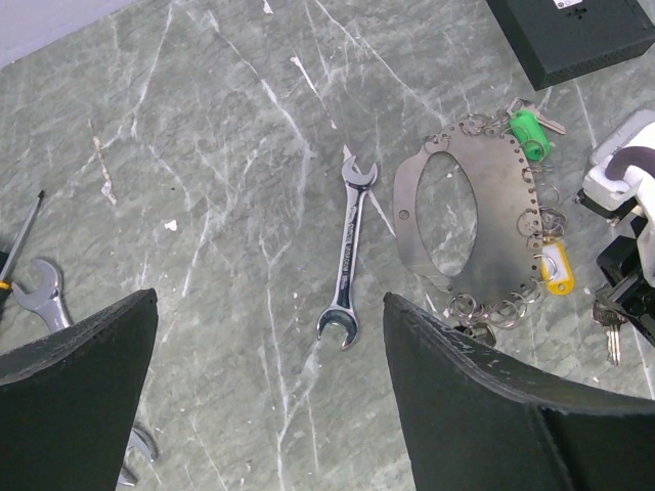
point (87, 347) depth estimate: 9.2 cm.
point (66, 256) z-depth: 40.6 cm.
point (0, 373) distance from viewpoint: 7.4 cm.
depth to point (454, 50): 43.7 cm.
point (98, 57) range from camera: 46.2 cm.
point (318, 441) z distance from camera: 35.5 cm.
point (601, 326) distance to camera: 36.7 cm.
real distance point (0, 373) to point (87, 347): 1.9 cm.
